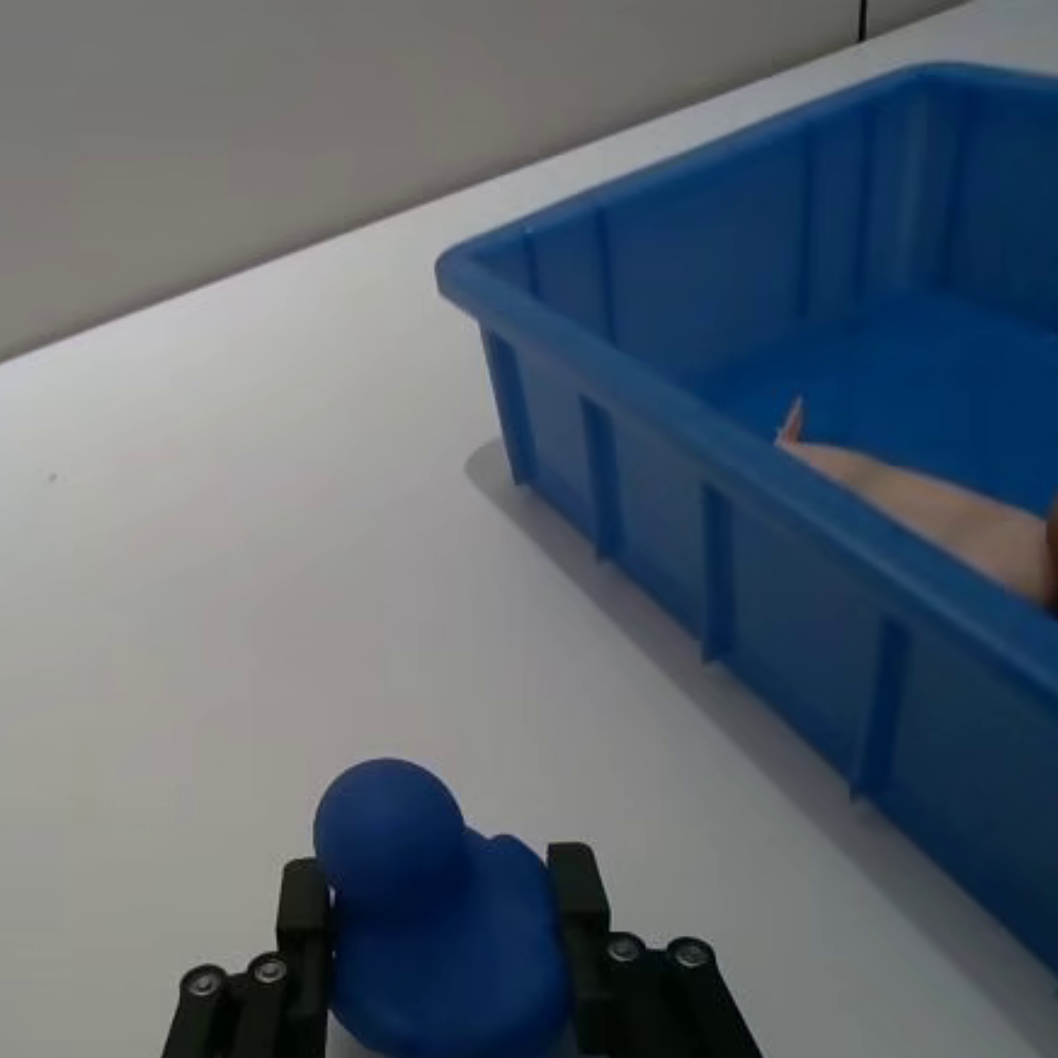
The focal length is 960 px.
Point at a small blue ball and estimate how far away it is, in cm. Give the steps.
Pixel: (387, 823)
Endpoints: (389, 760), (389, 913)
Apparent size = 913 - 760 = 153 px
Physical size ~ 2.4 cm
Depth = focal length * physical size / apparent size = 960 * 2.4 / 153 = 15.1 cm
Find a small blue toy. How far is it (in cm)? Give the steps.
Pixel: (450, 971)
Endpoints: (334, 931), (554, 906)
Apparent size = sqrt((554 - 334)**2 + (931 - 906)**2) = 221 px
Physical size ~ 3.7 cm
Depth = focal length * physical size / apparent size = 960 * 3.7 / 221 = 16.1 cm
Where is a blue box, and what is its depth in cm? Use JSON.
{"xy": [920, 256], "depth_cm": 30.7}
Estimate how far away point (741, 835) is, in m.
0.191
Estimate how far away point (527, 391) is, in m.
0.256
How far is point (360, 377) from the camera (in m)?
0.362
